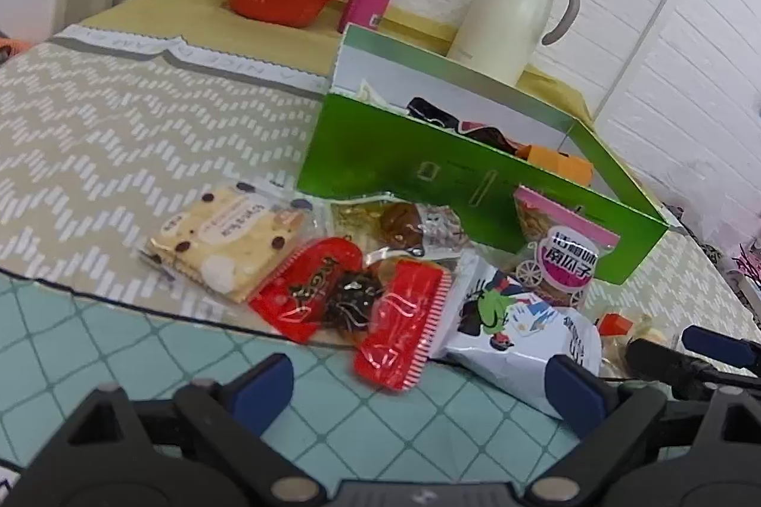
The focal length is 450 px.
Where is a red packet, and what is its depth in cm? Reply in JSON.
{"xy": [402, 327], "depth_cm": 19.8}
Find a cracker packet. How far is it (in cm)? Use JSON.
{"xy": [223, 232], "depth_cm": 19.6}
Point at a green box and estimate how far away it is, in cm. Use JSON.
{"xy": [444, 166], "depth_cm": 26.8}
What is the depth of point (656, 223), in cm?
31.8
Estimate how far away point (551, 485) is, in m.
0.06
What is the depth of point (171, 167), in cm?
23.2
